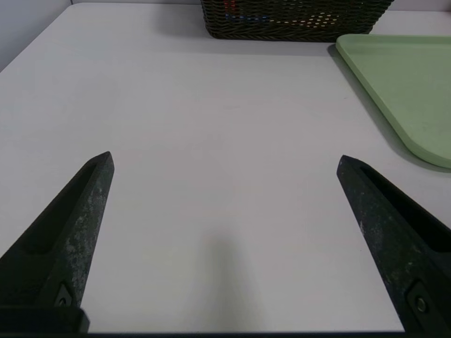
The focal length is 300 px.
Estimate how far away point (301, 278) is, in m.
0.18
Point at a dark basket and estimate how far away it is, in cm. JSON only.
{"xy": [297, 21], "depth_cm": 41.1}
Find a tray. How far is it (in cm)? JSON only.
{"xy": [433, 89], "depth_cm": 34.2}
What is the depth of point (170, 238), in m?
0.20
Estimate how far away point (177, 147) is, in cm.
26.6
